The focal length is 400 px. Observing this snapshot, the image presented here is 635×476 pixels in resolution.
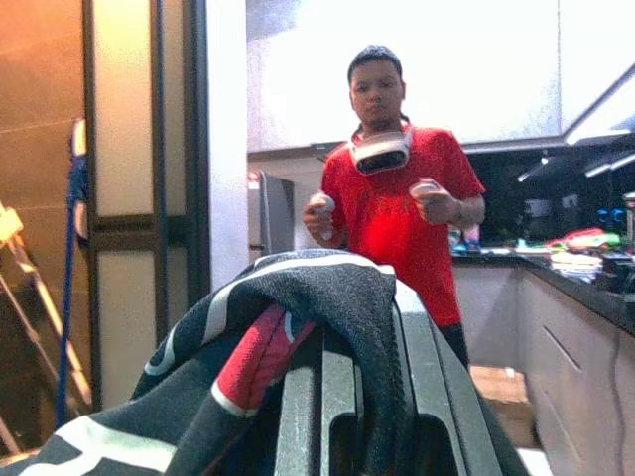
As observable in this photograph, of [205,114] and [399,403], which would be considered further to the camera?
[205,114]

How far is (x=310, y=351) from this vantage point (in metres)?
0.079

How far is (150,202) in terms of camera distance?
1001mm

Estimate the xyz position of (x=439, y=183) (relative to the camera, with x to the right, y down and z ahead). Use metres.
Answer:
(0.333, -0.134, 1.090)

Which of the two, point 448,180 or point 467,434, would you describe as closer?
point 467,434

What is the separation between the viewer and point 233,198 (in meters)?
1.214

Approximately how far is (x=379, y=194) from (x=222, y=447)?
1.054 metres

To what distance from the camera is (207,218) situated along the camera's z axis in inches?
42.90

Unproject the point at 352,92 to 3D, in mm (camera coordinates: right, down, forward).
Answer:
(104, -394, 1130)

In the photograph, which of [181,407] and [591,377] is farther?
[591,377]

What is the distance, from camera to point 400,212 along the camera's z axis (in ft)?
3.522

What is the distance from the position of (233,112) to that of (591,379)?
1199mm

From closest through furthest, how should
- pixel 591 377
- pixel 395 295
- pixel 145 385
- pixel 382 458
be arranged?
pixel 382 458, pixel 395 295, pixel 145 385, pixel 591 377

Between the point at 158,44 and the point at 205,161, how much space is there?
304 mm

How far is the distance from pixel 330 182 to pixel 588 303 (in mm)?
736

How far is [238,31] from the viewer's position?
1.276m

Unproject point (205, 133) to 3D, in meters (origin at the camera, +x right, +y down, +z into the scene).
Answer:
(-0.293, -0.268, 1.081)

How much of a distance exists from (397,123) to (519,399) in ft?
3.968

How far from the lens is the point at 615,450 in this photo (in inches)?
32.53

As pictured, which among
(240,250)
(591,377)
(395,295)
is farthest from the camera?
(240,250)

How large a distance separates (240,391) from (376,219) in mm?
1039

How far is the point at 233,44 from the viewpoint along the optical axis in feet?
4.099

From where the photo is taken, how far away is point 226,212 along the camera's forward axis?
1175 millimetres
